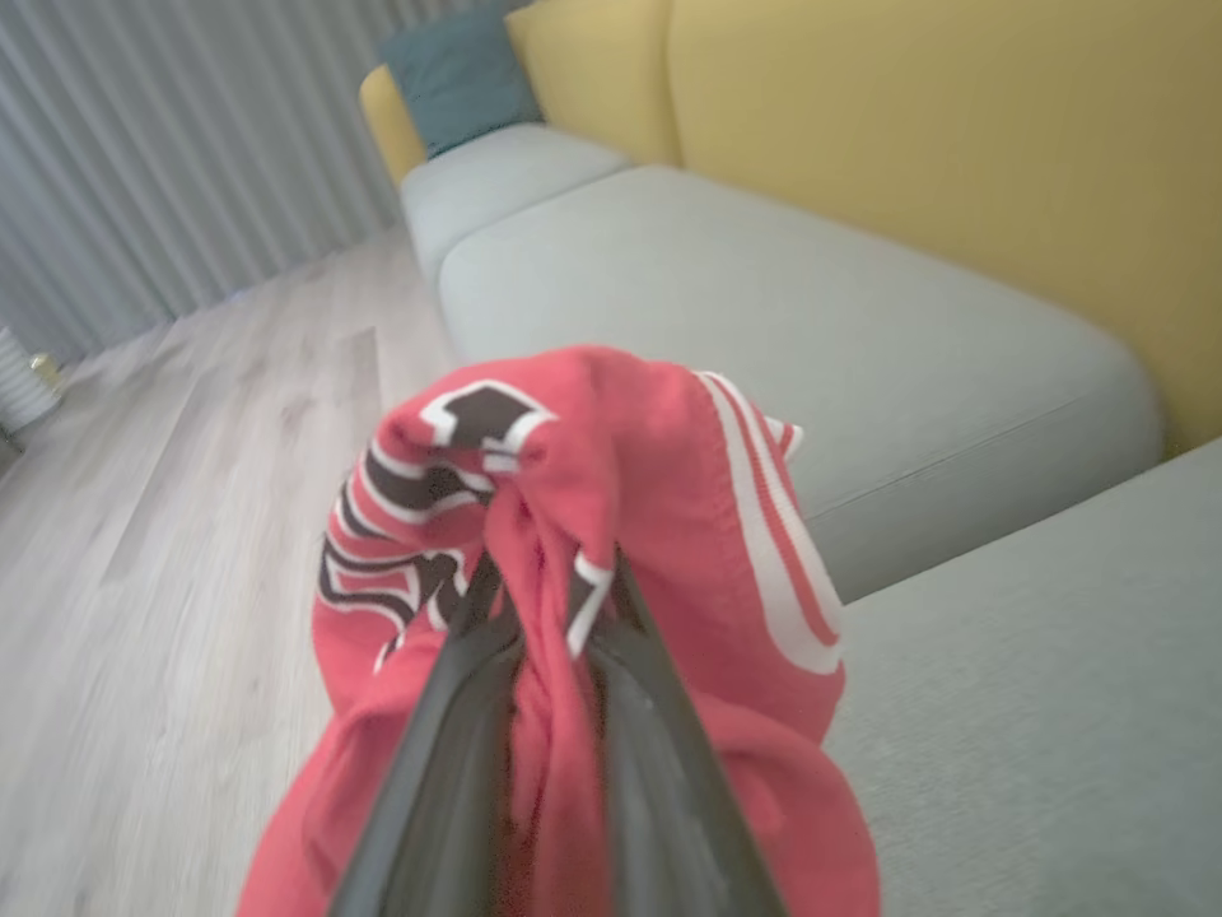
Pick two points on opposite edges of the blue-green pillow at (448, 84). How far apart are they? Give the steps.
Physical size ≈ 43.4 cm
Edge pixels: (403, 100), (517, 60)
Size in the image = √((517 − 403)² + (100 − 60)²) = 121 px
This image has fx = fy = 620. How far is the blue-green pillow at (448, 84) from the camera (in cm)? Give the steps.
Depth = focal length × physical size ÷ size in the image = 620 × 43.4 ÷ 121 = 222.4 cm
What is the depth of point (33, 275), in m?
2.931
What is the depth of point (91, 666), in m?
1.197
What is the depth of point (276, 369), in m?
2.130
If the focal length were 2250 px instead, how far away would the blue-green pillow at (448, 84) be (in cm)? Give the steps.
Depth = focal length × physical size ÷ size in the image = 2250 × 43.4 ÷ 121 = 807.0 cm
